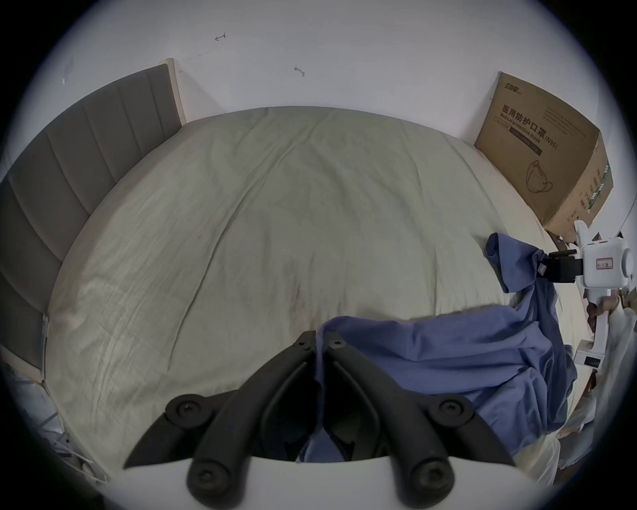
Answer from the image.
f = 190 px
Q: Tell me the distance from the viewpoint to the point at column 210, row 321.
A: 15.8 centimetres
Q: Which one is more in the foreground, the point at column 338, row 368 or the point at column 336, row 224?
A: the point at column 338, row 368
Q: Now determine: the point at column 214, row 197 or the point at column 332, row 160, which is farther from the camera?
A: the point at column 332, row 160
